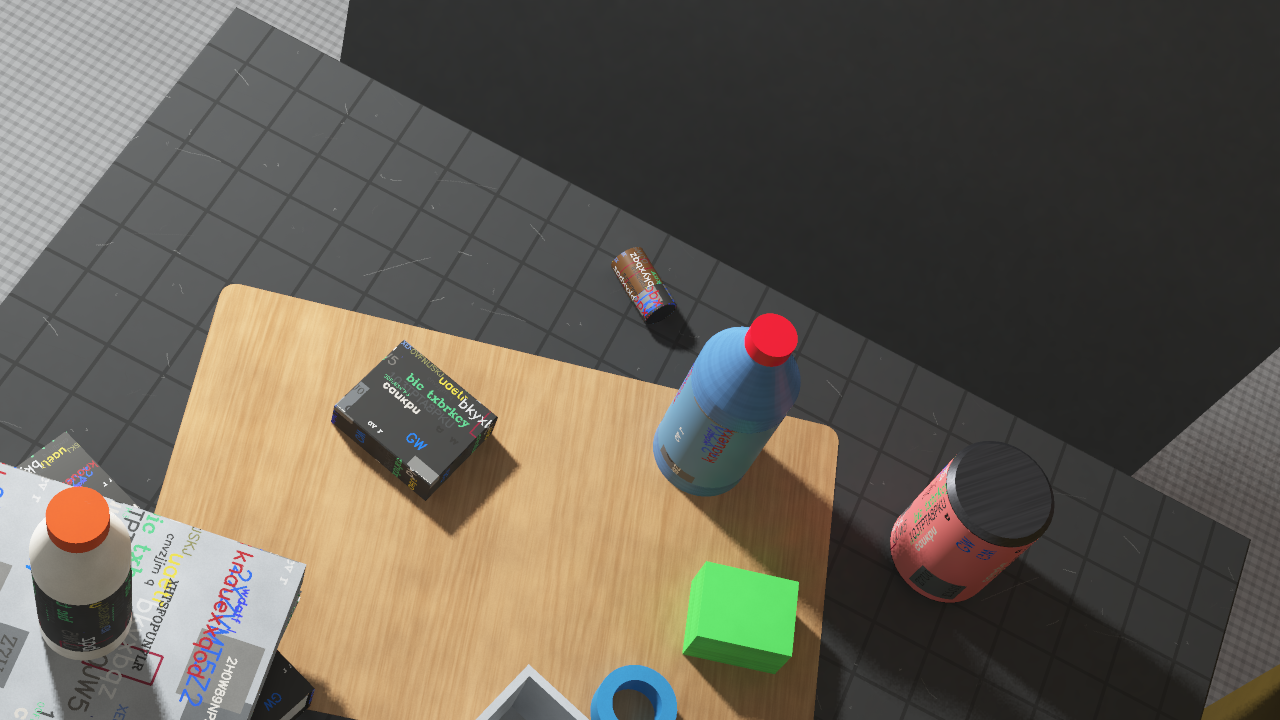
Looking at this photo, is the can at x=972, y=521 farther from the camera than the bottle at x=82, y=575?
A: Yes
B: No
A
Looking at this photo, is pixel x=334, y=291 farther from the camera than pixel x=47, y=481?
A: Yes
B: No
A
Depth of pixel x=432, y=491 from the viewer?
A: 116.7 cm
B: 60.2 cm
A
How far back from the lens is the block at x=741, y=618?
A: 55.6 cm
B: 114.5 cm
B
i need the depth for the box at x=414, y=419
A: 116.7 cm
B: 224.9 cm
A
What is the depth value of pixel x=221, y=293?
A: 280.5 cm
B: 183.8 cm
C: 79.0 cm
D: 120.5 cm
D
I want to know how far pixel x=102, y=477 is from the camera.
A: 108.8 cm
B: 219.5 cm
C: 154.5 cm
A
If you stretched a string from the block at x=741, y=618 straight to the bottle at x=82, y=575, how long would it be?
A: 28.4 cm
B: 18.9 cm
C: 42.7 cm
C
